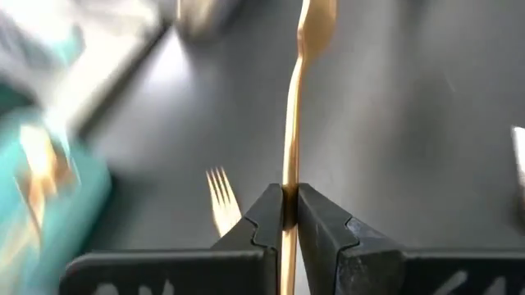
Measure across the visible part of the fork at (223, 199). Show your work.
True span ≈ 2.8 cm
Opposite edges: (211, 204), (235, 196)
Apparent span = √((235 - 211)² + (204 - 196)²) = 25 px
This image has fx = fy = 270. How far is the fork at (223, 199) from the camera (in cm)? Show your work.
Distance from the camera = focal length · true span / apparent span = 270 · 2.8 / 25 = 30.2 cm
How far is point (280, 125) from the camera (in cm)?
31.9
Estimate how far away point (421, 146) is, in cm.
25.5
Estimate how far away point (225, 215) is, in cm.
28.5
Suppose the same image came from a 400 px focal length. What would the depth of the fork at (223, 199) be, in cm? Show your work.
Distance from the camera = focal length · true span / apparent span = 400 · 2.8 / 25 = 44.8 cm
